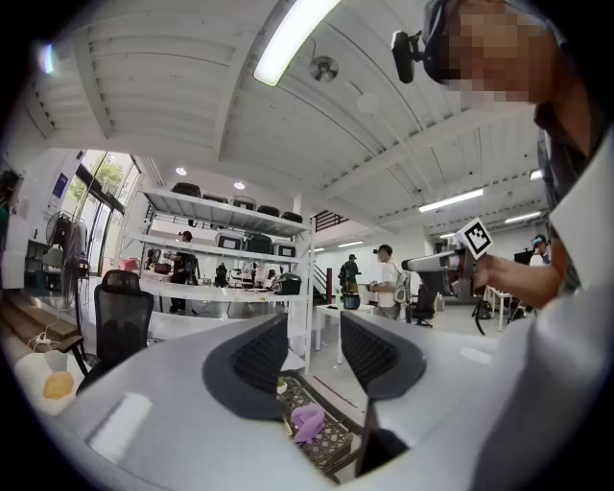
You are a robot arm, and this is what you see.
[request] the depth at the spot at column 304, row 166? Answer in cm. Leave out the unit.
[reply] 215.9
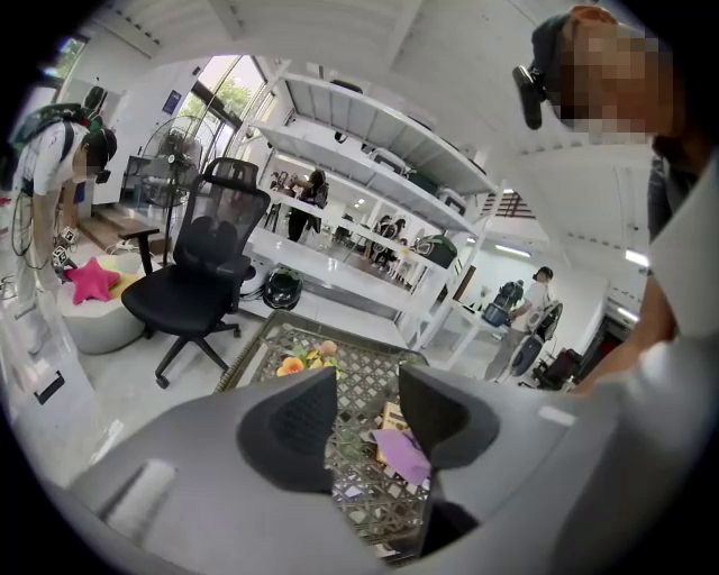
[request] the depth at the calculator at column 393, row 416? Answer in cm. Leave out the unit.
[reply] 33.8
